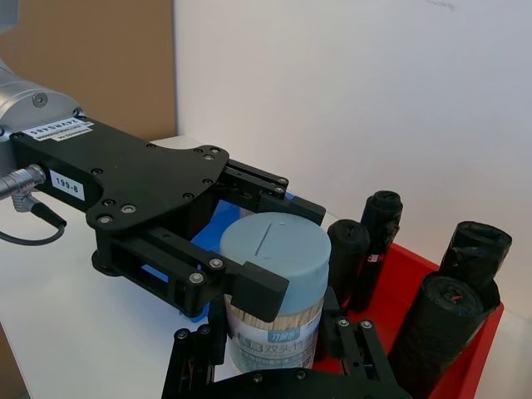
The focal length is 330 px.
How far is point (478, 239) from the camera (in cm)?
29.5
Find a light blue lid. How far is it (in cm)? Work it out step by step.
Position in the image: (287, 244)
Edges: (248, 216), (323, 294)
Size in pixels = sqrt((323 - 248)^2 + (294 - 216)^2) = 108 px
Real size ≈ 4.5 cm
Distance from the camera = focal length * real size / size in pixels = 330 * 4.5 / 108 = 13.8 cm
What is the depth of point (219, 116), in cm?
75.8
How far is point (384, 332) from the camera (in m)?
0.394
